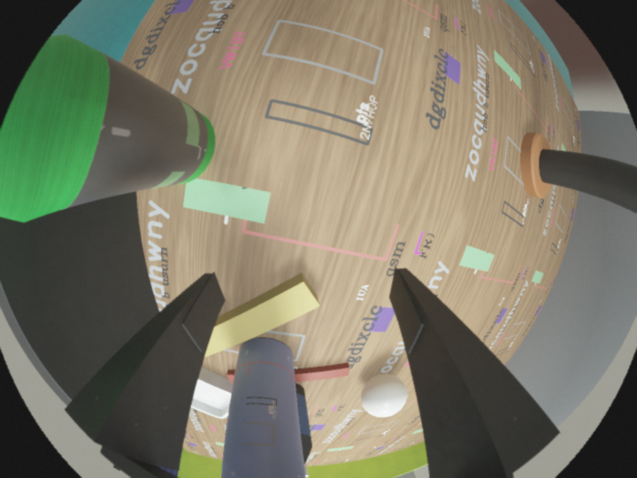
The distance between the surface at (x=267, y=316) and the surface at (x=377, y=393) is 15.3 cm.
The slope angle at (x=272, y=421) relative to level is 90 deg.
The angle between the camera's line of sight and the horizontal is 71 deg.
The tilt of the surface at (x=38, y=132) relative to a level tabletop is 67 deg.
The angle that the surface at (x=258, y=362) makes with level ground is 90 deg.
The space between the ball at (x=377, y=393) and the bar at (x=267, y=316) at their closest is 13.4 cm.
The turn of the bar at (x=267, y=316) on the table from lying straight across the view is 28 deg.
